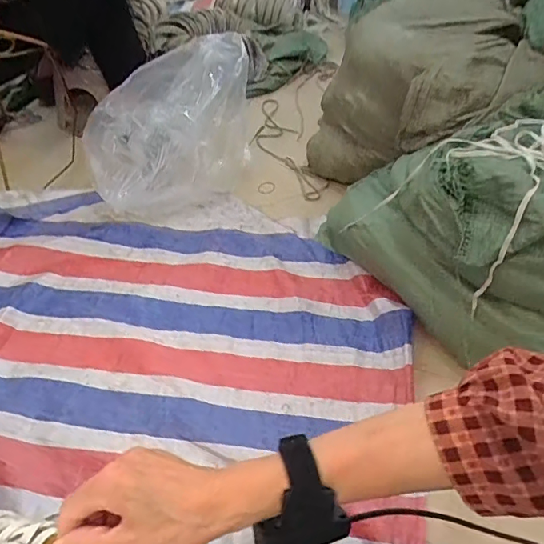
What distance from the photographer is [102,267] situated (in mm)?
1099

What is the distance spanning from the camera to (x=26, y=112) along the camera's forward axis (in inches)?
61.65

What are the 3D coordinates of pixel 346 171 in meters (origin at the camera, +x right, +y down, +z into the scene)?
(0.200, -0.269, 1.289)

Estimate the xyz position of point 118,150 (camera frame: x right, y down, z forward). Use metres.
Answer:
(-0.359, -0.284, 1.125)

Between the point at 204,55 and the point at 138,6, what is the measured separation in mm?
457

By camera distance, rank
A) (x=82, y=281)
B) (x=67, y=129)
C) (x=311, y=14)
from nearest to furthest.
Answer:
(x=82, y=281) → (x=67, y=129) → (x=311, y=14)

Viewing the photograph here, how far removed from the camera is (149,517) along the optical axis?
30.7cm

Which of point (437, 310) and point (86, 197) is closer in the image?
point (437, 310)

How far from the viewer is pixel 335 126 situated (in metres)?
1.215

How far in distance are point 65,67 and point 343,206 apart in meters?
0.876

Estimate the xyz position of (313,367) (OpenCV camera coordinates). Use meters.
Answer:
(0.080, 0.186, 0.937)

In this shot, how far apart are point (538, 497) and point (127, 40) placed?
4.749 feet

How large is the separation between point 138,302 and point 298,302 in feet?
1.120

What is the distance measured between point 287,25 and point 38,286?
159.8 centimetres

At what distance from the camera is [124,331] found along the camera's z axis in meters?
0.972

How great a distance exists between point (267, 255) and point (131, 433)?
0.493 metres

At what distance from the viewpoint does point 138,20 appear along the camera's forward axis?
4.551 feet

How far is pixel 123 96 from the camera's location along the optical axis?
122.7 centimetres

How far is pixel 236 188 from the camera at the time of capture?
129.0 cm

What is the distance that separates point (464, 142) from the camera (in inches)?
31.75

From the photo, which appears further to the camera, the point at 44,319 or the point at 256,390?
the point at 44,319

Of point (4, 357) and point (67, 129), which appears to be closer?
point (4, 357)

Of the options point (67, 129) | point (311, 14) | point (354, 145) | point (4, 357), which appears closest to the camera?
point (4, 357)
